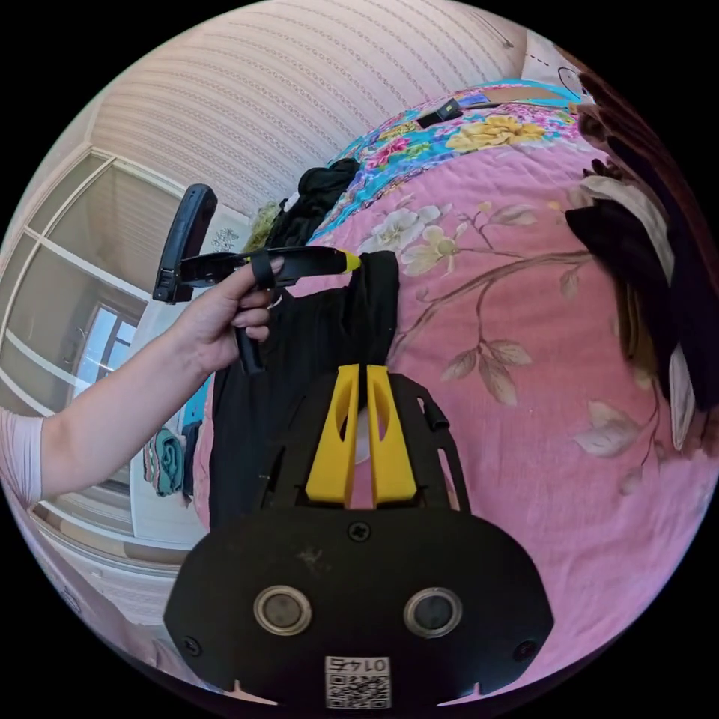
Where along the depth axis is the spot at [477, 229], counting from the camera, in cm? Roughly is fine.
16 cm

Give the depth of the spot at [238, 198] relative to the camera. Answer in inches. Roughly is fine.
45 in

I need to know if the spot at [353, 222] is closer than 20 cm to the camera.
no

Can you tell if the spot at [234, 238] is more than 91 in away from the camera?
no

